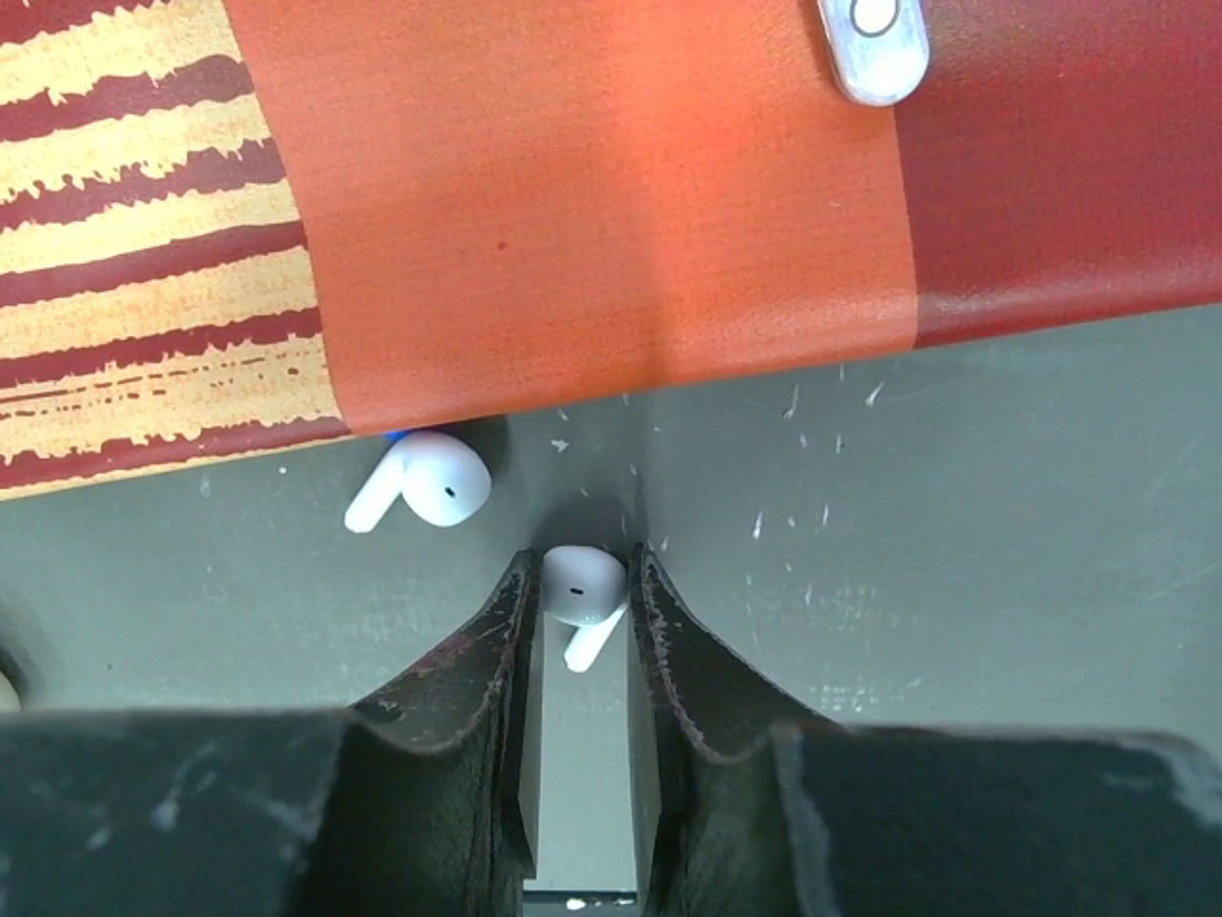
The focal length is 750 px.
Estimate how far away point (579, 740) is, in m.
0.175
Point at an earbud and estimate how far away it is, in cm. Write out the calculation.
Location: (430, 469)
Edges: (364, 484), (490, 475)
Span in pixels = √((490 - 364)² + (484 - 475)²) = 126 px
Actual span ≈ 2.4 cm
Depth = focal length · actual span / span in pixels = 750 · 2.4 / 126 = 14.3 cm
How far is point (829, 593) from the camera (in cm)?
15.1
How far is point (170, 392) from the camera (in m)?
0.125
